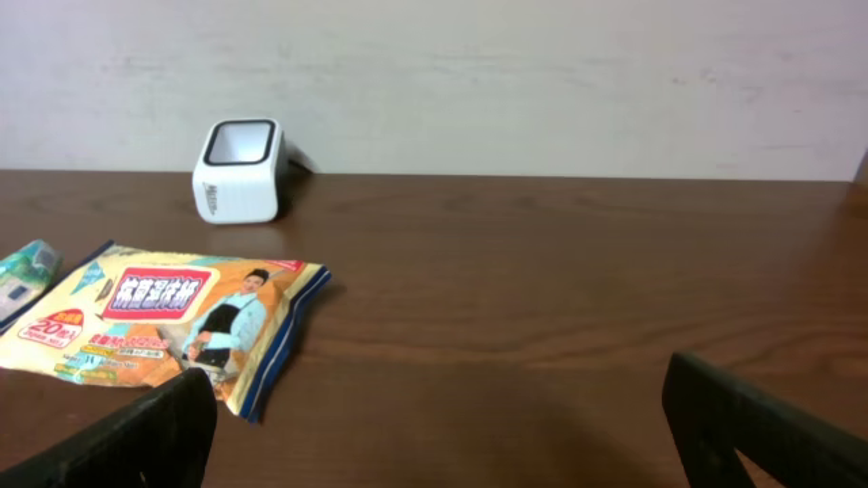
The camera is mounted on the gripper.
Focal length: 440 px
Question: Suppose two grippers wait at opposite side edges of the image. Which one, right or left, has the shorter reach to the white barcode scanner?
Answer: left

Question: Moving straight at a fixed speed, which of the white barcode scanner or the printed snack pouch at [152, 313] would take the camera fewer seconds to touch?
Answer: the printed snack pouch

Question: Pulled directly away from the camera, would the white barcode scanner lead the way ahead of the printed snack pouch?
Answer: yes

